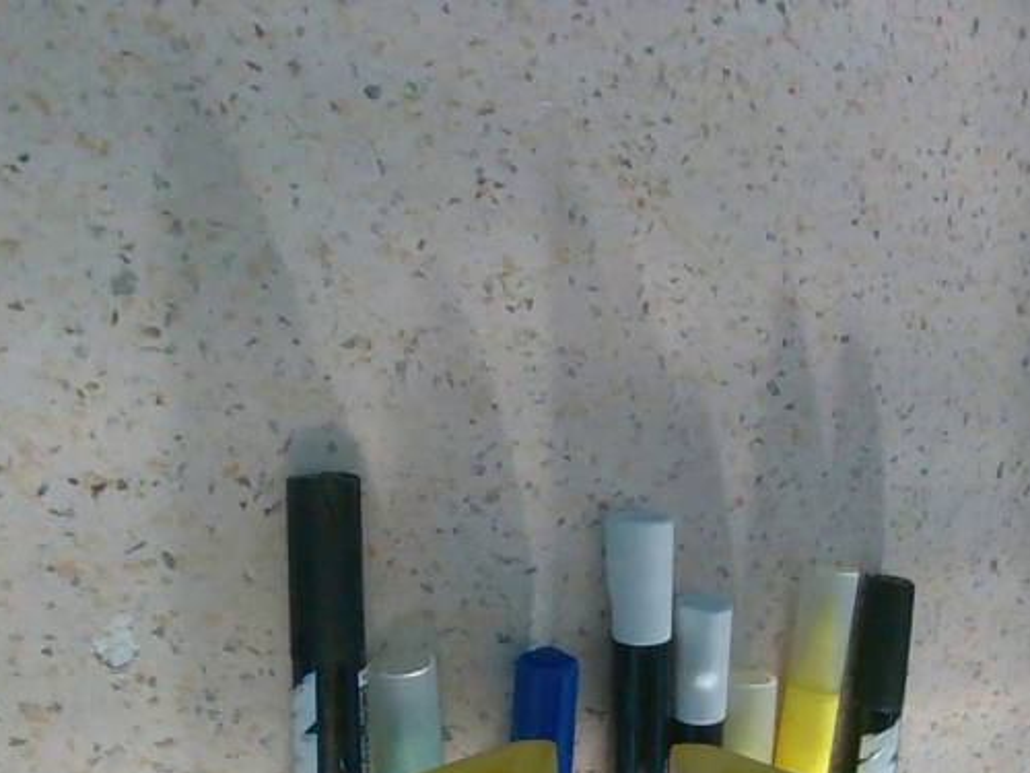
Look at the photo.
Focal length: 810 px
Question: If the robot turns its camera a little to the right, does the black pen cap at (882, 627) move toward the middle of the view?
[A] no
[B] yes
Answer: B

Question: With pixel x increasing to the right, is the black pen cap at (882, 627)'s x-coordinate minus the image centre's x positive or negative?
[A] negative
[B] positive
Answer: B

